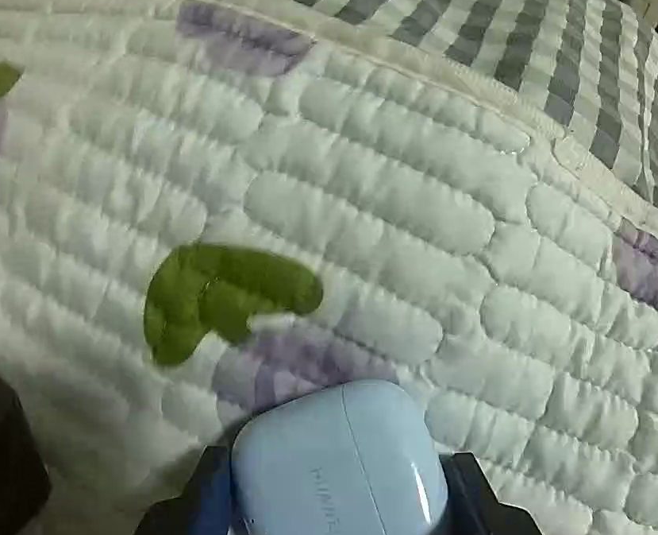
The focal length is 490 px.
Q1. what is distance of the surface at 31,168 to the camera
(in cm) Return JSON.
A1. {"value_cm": 12.5}

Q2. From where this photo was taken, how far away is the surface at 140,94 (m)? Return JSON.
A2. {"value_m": 0.124}

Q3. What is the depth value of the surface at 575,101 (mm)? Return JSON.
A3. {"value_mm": 138}

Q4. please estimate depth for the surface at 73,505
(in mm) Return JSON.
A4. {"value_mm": 104}

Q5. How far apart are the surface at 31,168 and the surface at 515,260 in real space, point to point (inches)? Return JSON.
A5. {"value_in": 5.4}

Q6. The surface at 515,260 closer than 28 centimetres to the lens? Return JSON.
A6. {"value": true}

